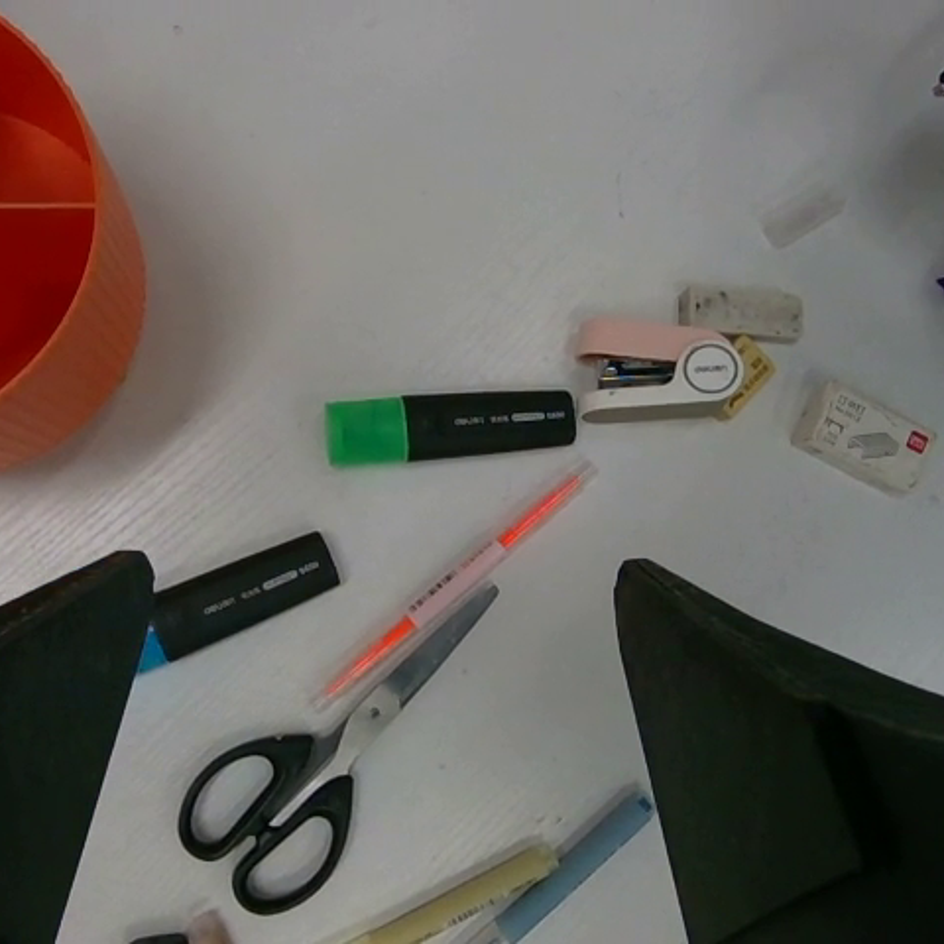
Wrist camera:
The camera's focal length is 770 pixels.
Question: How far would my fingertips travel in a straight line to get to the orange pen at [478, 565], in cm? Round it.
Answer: My estimate: 17 cm.

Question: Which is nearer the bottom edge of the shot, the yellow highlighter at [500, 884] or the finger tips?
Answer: The yellow highlighter at [500, 884] is closer to the bottom edge than the finger tips.

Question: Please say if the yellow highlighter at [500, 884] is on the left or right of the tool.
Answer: Going by the photo, right.

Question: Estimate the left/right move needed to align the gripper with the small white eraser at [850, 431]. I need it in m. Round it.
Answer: Maybe 0.20 m to the right.

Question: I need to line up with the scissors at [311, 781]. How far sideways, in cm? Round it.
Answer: Best guess: 3 cm to the left.

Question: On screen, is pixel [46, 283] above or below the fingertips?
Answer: Pixel [46, 283] appears above the fingertips in the image.

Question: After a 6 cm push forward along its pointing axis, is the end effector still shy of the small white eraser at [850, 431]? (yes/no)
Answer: yes

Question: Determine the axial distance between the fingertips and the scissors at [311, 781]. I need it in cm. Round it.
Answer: Approximately 2 cm.

